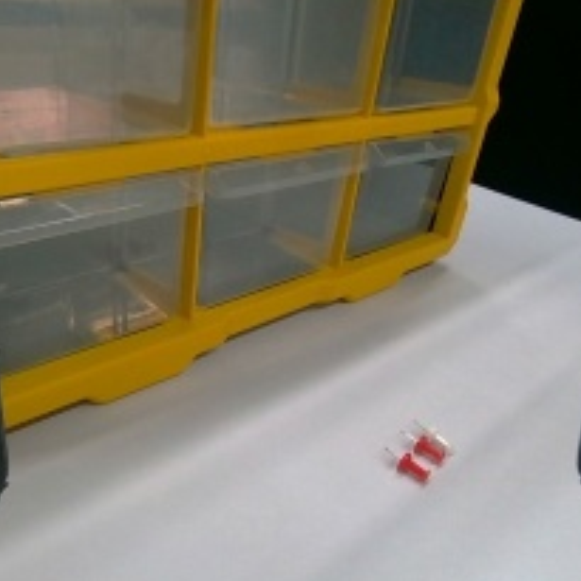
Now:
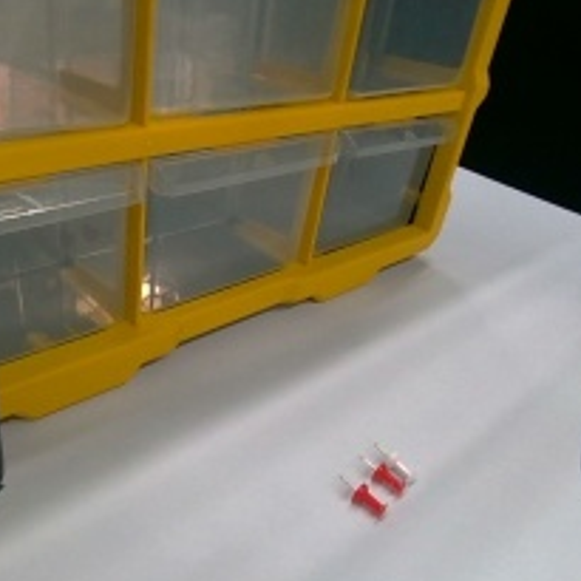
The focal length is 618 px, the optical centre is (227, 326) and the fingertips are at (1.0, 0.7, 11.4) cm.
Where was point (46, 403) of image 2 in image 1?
[113, 389]
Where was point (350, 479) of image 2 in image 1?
[395, 450]
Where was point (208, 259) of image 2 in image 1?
[248, 263]
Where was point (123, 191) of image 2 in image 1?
[184, 193]
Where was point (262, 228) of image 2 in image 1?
[295, 235]
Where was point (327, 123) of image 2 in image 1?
[356, 135]
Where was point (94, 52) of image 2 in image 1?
[152, 76]
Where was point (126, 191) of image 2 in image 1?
[187, 193]
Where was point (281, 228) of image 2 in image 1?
[314, 235]
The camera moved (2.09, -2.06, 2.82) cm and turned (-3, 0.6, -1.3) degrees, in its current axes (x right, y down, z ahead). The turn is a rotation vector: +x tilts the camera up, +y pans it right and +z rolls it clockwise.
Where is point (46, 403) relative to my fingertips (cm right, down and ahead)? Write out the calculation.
Match in image 1: (113, 389)
Lens distortion: small
Corrected for the turn = (113, 389) rotated by (3, -0.6, 1.3) degrees = (106, 354)
Shift in x = 106 - 46 = 60 px
Pixels from centre = 106 - 227 = -121 px
Depth = (focal length * move right - pixels from centre * move ahead) / shift = (618 * 2.09 - (-121) * 2.82) / 60 = (1291.62 - (-341.22)) / 60 = 1632.84 / 60 = 27.2 cm
Right of the camera = (x - centre x) * depth / focal length = (46 - 227) * 27.2 / 618 = -8.0 cm
Down from the camera = (y - centre y) * depth / focal length = (403 - 326) * 27.2 / 618 = 3.4 cm
From the fingertips = (right, down, depth) - fingertips = (-8.0, 3.4, 27.2) - (1.0, 0.7, 11.4) = (-9.0, 2.7, 15.8) cm
Between the fingers? no
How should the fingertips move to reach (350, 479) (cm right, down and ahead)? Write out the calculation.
Match in image 1: (395, 450)
Lens distortion: small
Corrected for the turn = (395, 450) rotated by (3, -0.6, 1.3) degrees = (384, 420)
Shift in y = 420 - 479 = -59 px
Pixels from centre = 420 - 326 = 94 px
Depth = (focal length * move down - pixels from centre * move ahead) / shift = (618 * (-2.06) - 94 * 2.82) / (-59) = (-1273.08 - 265.08) / (-59) = -1538.16 / (-59) = 26.1 cm
Right of the camera = (x - centre x) * depth / focal length = (350 - 227) * 26.1 / 618 = 5.2 cm
Down from the camera = (y - centre y) * depth / focal length = (479 - 326) * 26.1 / 618 = 6.5 cm
From the fingertips = (right, down, depth) - fingertips = (5.2, 6.5, 26.1) - (1.0, 0.7, 11.4) = (4.2, 5.8, 14.7) cm
Between the fingers? no
